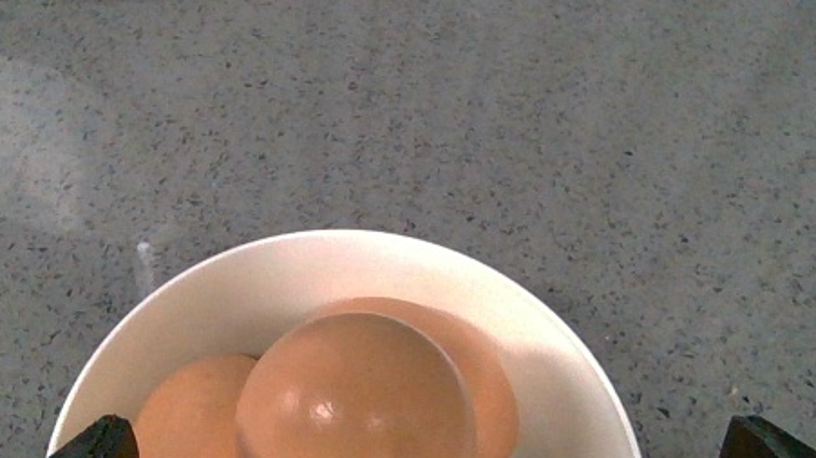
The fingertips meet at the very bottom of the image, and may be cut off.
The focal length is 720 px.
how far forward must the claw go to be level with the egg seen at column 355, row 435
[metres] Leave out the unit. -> 0.007
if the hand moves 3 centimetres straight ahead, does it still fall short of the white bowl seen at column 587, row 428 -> Yes.
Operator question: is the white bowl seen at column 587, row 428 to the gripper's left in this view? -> No.
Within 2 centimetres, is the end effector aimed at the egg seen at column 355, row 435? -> Yes.
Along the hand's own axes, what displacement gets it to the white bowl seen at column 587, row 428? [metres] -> 0.043 to the right; 0.037 down; 0.043 forward
